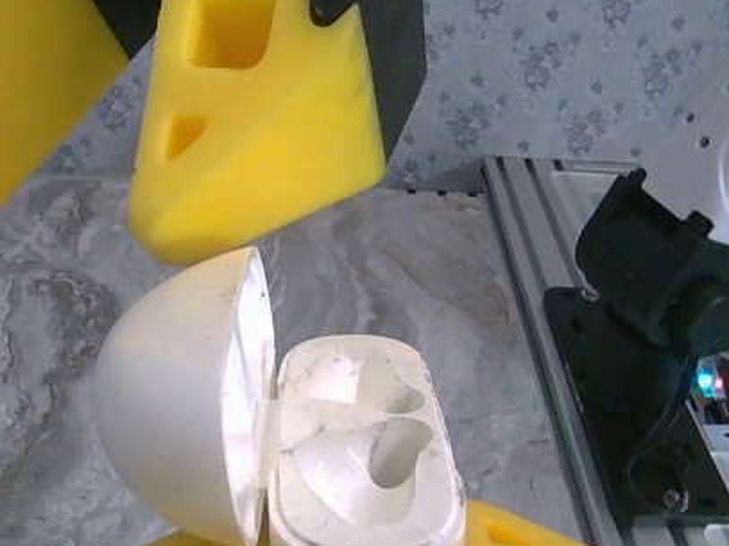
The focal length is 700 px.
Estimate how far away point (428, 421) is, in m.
0.073
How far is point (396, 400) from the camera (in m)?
0.078
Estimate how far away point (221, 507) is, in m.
0.066
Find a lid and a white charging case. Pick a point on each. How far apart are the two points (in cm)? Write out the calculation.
Lid: at (187, 400), depth ≈ 6.5 cm
White charging case: at (366, 518), depth ≈ 6.6 cm
Offset across the image ≈ 2.0 cm
Depth offset = 6.6 − 6.5 = 0.1 cm
Straight-line distance = √(offset across the image² + depth offset²) = √(2.0² + 0.1²) = 2.0 cm
